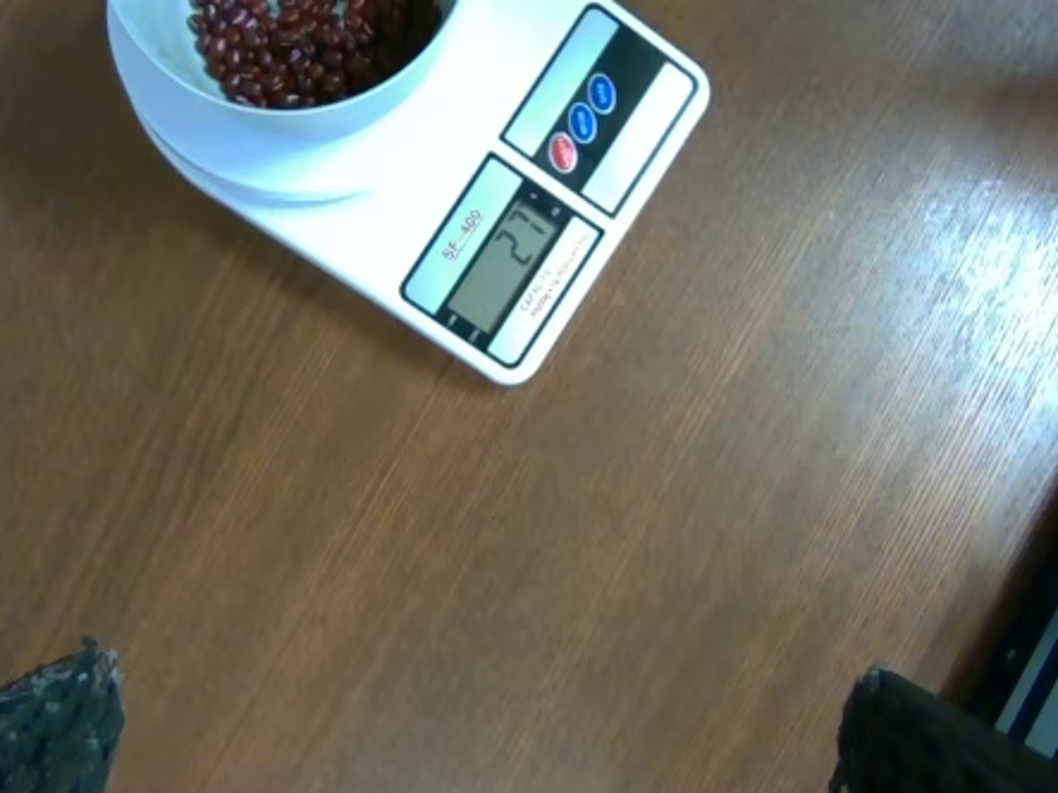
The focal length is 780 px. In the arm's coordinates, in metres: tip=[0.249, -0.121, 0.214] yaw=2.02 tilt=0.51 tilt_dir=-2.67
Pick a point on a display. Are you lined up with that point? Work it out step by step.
Display: at (521, 240)
Spot straight below the gripper: (495, 544)
Gap right in the picture ~ 0.009 m
Gap up in the picture ~ 0.121 m
Picture right, in the arm's axes = (cos(yaw), sin(yaw)) = (cos(2.02), sin(2.02)) = (-0.434, 0.901)
Picture up, in the arm's axes = (-sin(yaw), cos(yaw)) = (-0.901, -0.434)
Move = gap right * picture right + gap up * picture up = 0.009 * (-0.434, 0.901) + 0.121 * (-0.901, -0.434) = (-0.113, -0.044) m
Goal = tip + move = (0.249, -0.121) + (-0.113, -0.044) = (0.136, -0.165) m
Distance to move = sqrt((-0.113)**2 + (-0.044)**2) = 0.121 m
Lined up (within 0.02 m)? 0.121 >= 0.02, so no
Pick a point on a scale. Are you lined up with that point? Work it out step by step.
Scale: at (462, 206)
Spot straight below the gripper: (495, 544)
Gap right in the picture ~ -0.015 m
Gap up in the picture ~ 0.133 m
Picture right, in the arm's axes = (cos(yaw), sin(yaw)) = (cos(2.02), sin(2.02)) = (-0.434, 0.901)
Picture up, in the arm's axes = (-sin(yaw), cos(yaw)) = (-0.901, -0.434)
Move = gap right * picture right + gap up * picture up = -0.015 * (-0.434, 0.901) + 0.133 * (-0.901, -0.434) = (-0.113, -0.071) m
Goal = tip + move = (0.249, -0.121) + (-0.113, -0.071) = (0.136, -0.192) m
Distance to move = sqrt((-0.113)**2 + (-0.071)**2) = 0.133 m
Lined up (within 0.02 m)? 0.133 >= 0.02, so no
